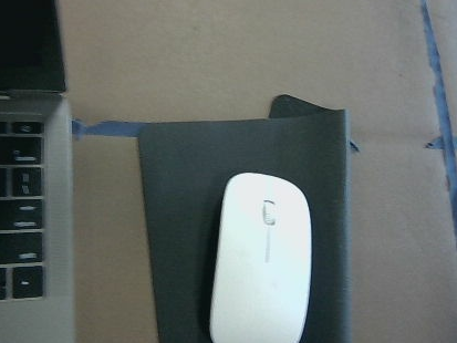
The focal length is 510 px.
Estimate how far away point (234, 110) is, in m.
0.35
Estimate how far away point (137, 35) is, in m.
0.34
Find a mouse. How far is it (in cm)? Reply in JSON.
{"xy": [263, 255], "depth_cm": 30.8}
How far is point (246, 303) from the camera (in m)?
0.30
